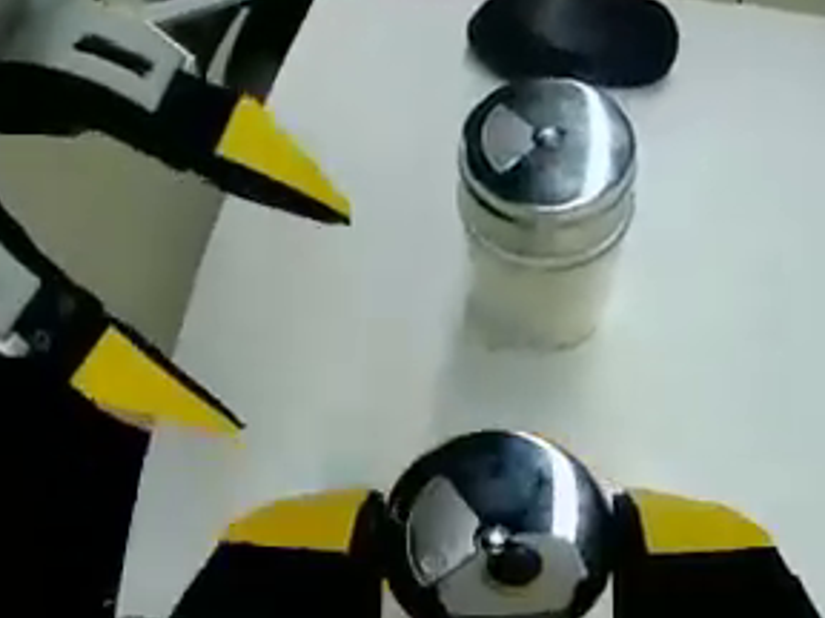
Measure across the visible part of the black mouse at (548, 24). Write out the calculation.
Real size ≈ 9.9 cm
Edge pixels: (474, 18), (677, 35)
Apparent size = √((677 - 474)² + (35 - 18)²) = 204 px
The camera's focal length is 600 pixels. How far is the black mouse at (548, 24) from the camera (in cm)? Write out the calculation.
Distance from the camera = focal length · real size / apparent size = 600 · 9.9 / 204 = 29.1 cm
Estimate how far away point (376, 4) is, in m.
0.323
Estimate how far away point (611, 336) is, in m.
0.213
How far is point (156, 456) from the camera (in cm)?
19.1
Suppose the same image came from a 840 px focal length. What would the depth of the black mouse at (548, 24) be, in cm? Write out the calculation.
Distance from the camera = focal length · real size / apparent size = 840 · 9.9 / 204 = 40.8 cm
